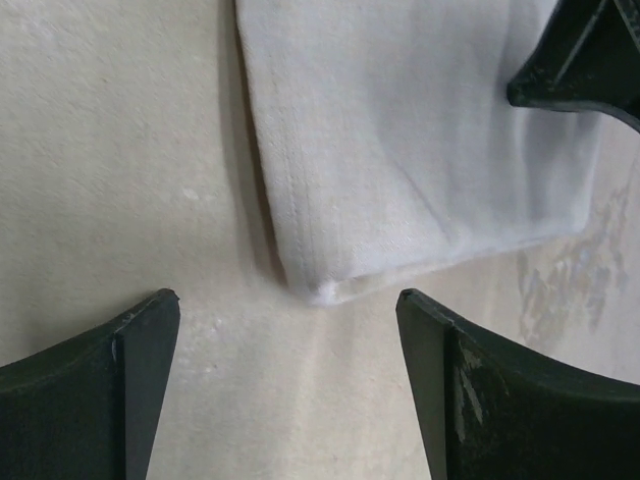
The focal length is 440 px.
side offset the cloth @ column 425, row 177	right by 6.5 cm
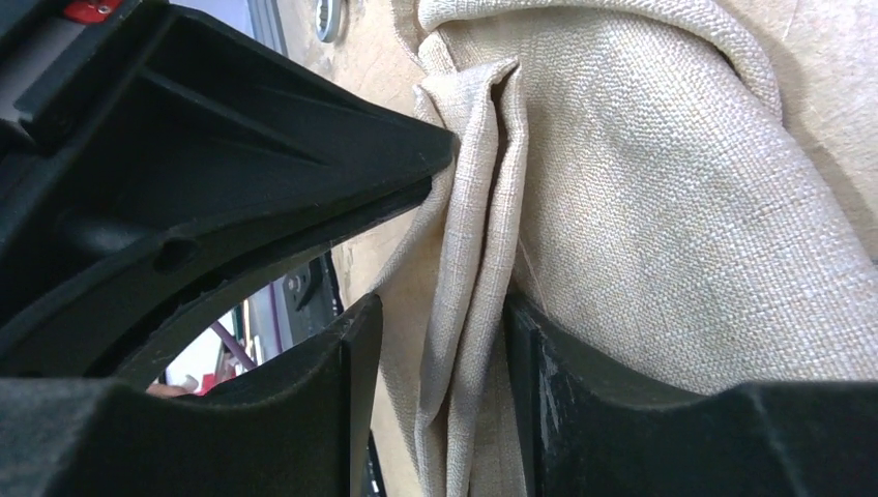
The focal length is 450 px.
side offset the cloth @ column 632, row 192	right by 4.6 cm
